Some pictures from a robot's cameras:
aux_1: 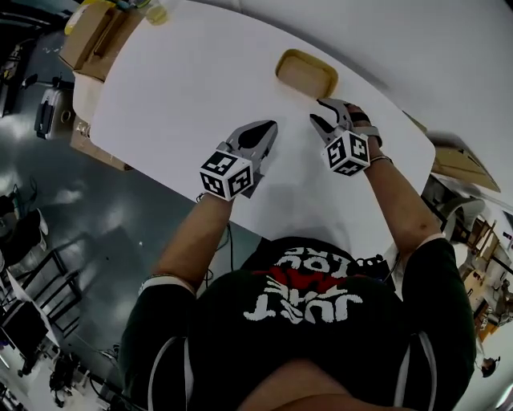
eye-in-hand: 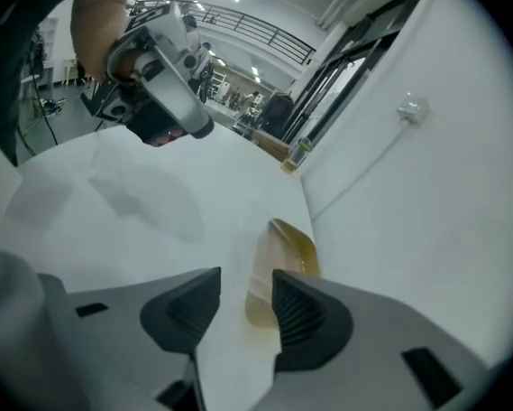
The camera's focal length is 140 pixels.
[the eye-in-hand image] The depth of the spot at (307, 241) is 27.4 centimeters.
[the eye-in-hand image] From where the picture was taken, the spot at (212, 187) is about 29.4 centimeters away.
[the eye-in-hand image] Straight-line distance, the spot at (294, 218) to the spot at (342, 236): 15.5 centimeters.
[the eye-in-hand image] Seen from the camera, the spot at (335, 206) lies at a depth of 44.0 centimeters.
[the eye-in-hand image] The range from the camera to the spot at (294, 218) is 41.7 centimeters.
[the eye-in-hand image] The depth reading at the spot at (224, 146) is 47.0 centimeters.
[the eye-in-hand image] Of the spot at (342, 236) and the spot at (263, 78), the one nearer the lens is the spot at (342, 236).
